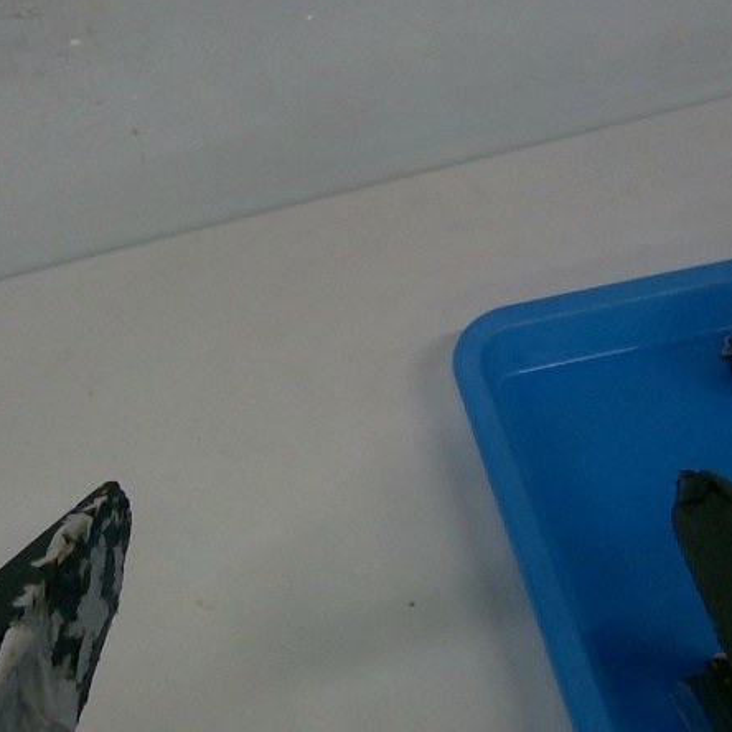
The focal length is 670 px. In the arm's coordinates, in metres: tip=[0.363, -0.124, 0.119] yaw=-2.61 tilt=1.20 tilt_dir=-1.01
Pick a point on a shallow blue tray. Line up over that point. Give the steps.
Shallow blue tray: at (600, 393)
Spot straight below the gripper: (425, 727)
Offset right in the picture ≈ 0.100 m
Offset up in the picture ≈ 0.146 m
Picture right, in the arm's axes = (cos(yaw), sin(yaw)) = (cos(-2.61), sin(-2.61)) = (-0.862, -0.507)
Picture up, in the arm's axes = (-sin(yaw), cos(yaw)) = (0.507, -0.862)
Move = offset right × picture right + offset up × picture up = 0.100 × (-0.862, -0.507) + 0.146 × (0.507, -0.862) = (-0.012, -0.177) m
Target = tip + move = (0.363, -0.124) + (-0.012, -0.177) = (0.351, -0.301) m
Length of the move = √((-0.012)² + (-0.177)²) = 0.177 m
Lined up to begin with (within 0.02 m)? 0.177 ≥ 0.02, so no
